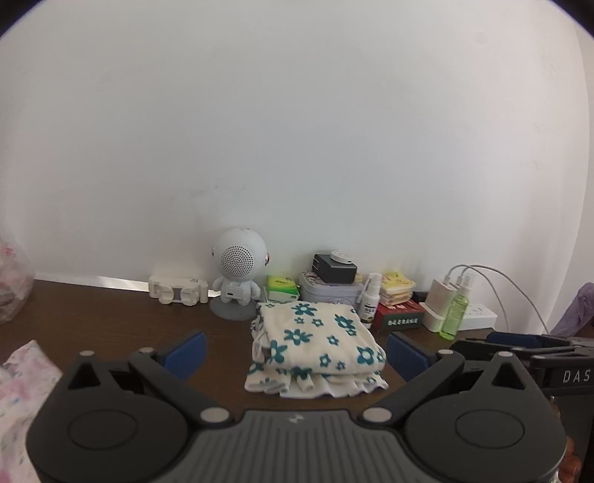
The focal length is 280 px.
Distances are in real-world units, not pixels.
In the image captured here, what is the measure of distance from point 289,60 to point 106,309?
0.49 meters

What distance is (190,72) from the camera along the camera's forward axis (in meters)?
0.33

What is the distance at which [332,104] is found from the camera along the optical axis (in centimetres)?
39.5

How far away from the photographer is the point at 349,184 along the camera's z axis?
45.5 centimetres

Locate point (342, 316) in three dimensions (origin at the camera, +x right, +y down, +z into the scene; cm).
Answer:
(6.0, 6.4, 36.6)

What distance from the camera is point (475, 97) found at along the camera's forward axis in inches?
16.91

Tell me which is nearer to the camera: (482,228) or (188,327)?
(188,327)

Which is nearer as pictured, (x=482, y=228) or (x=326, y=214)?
(x=326, y=214)

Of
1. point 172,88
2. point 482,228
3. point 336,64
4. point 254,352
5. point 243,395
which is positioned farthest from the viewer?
point 482,228

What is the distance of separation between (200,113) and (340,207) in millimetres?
281

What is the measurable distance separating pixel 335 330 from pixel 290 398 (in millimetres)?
98

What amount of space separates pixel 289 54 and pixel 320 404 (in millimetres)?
501

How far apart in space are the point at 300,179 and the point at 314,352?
275mm

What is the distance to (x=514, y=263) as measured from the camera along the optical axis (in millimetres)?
630

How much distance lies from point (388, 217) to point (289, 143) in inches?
8.90

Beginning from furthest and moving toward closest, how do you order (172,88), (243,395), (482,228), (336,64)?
(482,228) → (336,64) → (172,88) → (243,395)

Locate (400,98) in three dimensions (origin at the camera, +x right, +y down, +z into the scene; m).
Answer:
(0.187, -0.310, 0.409)

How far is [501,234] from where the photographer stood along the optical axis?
1.892 feet

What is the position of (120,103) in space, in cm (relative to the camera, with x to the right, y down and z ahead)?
(-28.2, -26.5, 31.6)

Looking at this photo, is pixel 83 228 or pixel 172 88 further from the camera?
pixel 83 228

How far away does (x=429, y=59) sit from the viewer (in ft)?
1.26

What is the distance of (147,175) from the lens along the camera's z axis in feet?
1.23

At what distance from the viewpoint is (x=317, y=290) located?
428 millimetres
